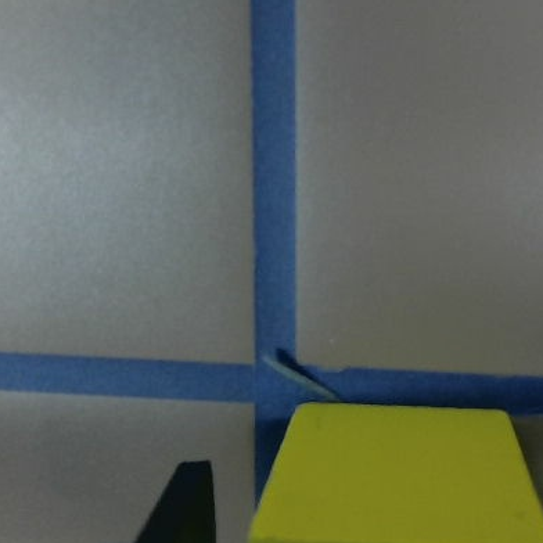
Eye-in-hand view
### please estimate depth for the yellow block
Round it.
5 in

